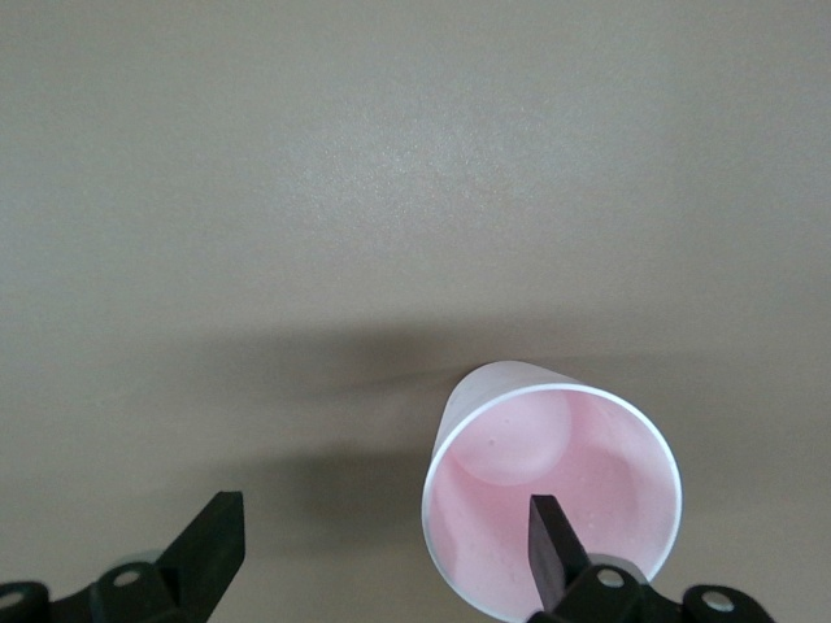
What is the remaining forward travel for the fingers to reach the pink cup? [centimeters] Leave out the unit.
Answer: 6.0
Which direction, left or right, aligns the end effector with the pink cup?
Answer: right
